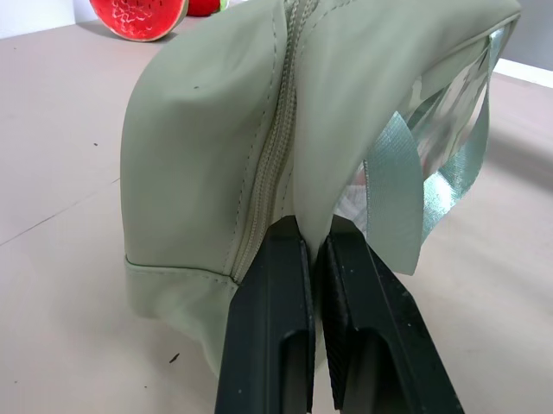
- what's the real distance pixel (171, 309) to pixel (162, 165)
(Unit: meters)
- Approx. 0.059 meters
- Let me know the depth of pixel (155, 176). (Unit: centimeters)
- Approx. 10.3 centimeters
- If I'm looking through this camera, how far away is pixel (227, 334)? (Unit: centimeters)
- Approx. 6.1 centimeters
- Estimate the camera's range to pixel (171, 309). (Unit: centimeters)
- Approx. 13.0 centimeters
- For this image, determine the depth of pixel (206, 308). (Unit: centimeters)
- Approx. 12.6 centimeters
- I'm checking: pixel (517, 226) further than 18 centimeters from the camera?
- Yep
